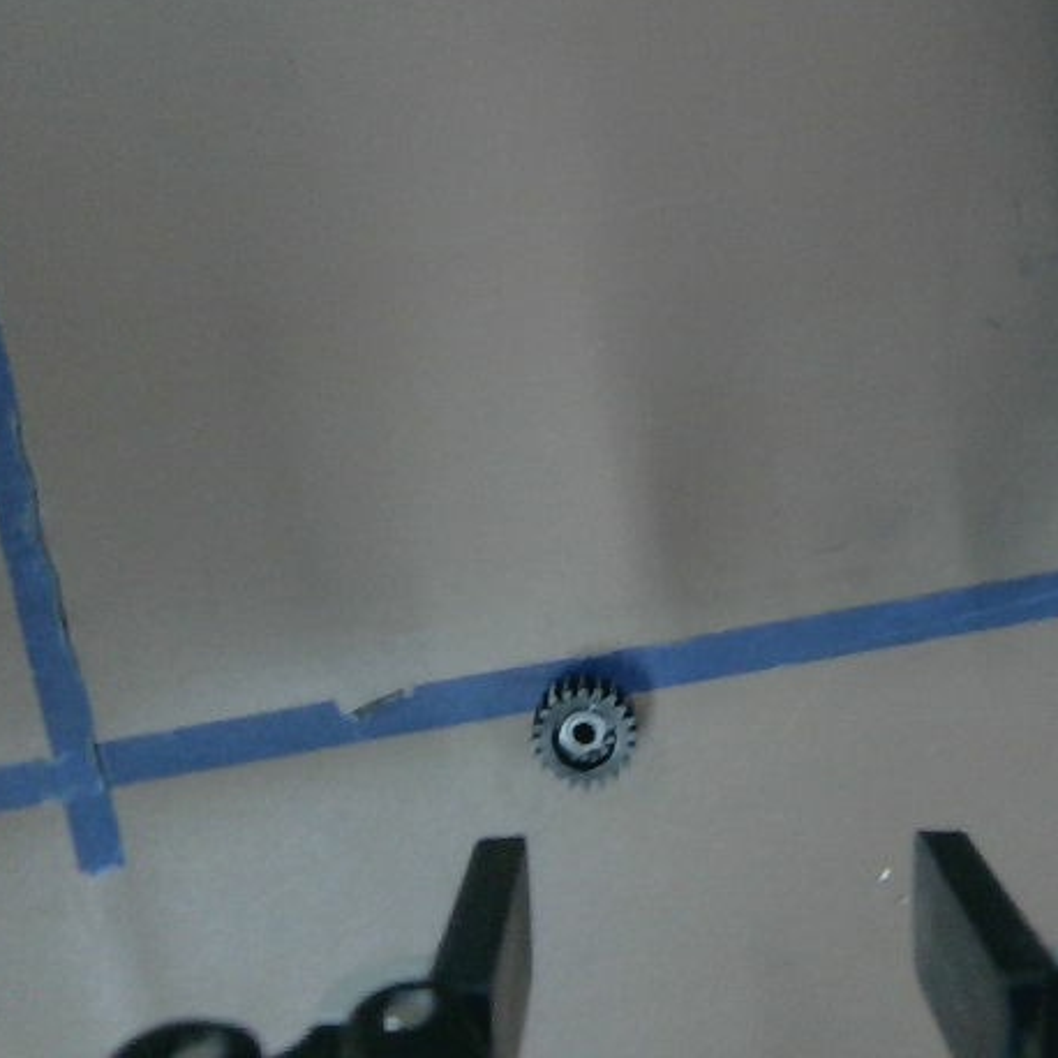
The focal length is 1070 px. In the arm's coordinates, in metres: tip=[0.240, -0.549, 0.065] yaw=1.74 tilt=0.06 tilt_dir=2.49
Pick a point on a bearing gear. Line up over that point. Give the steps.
Bearing gear: pixel (585, 717)
Going straight down, the gripper lands at: (681, 750)
Offset right in the picture: about -0.020 m
Offset up in the picture: about 0.008 m
Picture right, in the arm's axes = (cos(yaw), sin(yaw)) = (cos(1.74), sin(1.74)) = (-0.168, 0.986)
Picture up, in the arm's axes = (-sin(yaw), cos(yaw)) = (-0.986, -0.168)
Move = offset right * picture right + offset up * picture up = -0.020 * (-0.168, 0.986) + 0.008 * (-0.986, -0.168) = (-0.005, -0.021) m
New position = tip + move = (0.240, -0.549) + (-0.005, -0.021) = (0.235, -0.570) m
Length of the move = sqrt((-0.005)^2 + (-0.021)^2) = 0.022 m
Already lined up (within 0.02 m)? 0.022 >= 0.02, so no
